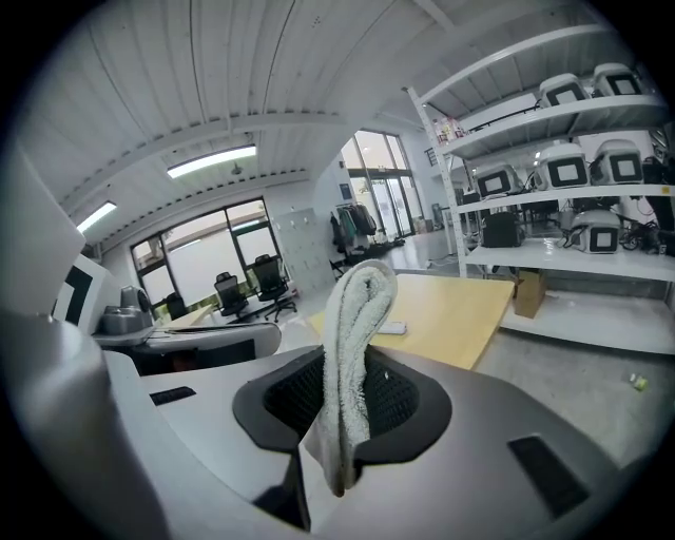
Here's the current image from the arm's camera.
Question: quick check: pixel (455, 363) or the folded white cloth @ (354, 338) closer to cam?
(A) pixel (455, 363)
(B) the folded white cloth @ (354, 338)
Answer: B

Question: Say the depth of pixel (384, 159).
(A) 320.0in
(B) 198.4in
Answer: B

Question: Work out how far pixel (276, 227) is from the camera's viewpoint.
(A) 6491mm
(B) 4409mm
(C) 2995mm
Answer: C

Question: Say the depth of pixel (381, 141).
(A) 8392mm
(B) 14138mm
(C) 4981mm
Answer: C

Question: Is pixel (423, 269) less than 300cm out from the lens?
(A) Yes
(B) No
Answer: A

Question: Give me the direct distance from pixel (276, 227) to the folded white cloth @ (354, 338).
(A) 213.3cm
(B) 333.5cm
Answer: B

